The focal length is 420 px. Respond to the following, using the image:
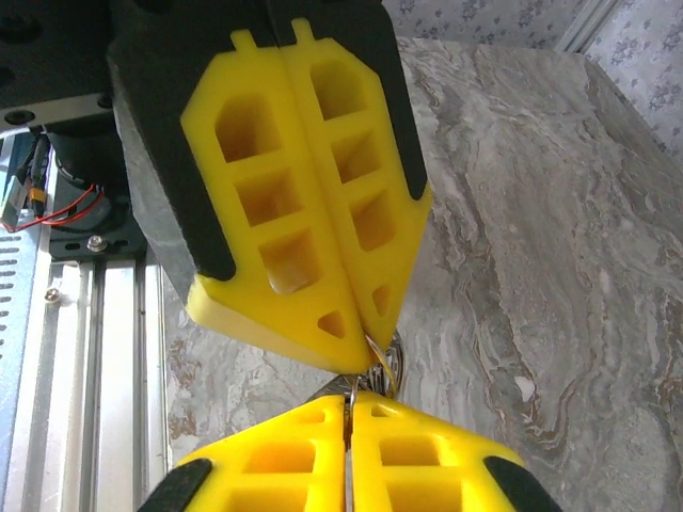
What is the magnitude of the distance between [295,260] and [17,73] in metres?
0.062

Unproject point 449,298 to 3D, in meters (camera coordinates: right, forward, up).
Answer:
(0.101, 0.395, -0.039)

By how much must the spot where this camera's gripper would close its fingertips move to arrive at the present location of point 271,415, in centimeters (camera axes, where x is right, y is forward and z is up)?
(-5.3, 21.0, -8.1)

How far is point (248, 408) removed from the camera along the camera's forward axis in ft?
0.992

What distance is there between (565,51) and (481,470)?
0.920 metres

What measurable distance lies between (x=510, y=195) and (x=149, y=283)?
39.9 centimetres

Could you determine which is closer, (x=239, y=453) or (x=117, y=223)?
(x=239, y=453)

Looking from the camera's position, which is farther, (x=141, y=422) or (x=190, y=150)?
(x=141, y=422)

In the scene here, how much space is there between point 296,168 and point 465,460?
0.054 m

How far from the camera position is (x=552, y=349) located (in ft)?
1.281

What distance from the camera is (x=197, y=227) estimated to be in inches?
2.51

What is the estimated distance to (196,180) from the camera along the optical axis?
6.3 centimetres

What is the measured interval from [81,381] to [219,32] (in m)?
0.302

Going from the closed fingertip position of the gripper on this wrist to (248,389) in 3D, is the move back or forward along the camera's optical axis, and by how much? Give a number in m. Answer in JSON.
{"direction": "forward", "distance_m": 0.216}

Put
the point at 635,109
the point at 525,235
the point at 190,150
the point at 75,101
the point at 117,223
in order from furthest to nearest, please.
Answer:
the point at 635,109 > the point at 525,235 > the point at 117,223 > the point at 75,101 > the point at 190,150

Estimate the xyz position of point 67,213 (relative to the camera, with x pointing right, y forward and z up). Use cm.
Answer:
(-22.5, 33.8, 3.5)

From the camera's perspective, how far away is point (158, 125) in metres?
0.060

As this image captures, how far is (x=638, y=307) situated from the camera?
0.444 metres

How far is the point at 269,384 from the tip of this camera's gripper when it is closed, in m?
0.237

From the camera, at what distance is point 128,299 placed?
1.066 feet

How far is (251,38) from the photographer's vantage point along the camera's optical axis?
6.7 cm

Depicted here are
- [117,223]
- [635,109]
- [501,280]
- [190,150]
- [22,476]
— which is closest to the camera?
[190,150]

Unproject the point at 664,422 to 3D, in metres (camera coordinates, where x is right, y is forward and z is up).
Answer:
(0.292, 0.375, -0.152)

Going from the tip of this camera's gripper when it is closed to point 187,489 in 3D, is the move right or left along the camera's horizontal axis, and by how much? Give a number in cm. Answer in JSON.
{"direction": "left", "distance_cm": 2.3}

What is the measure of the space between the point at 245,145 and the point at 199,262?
0.026 meters

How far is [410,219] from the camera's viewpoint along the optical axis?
0.085 metres

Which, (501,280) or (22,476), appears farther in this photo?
(501,280)
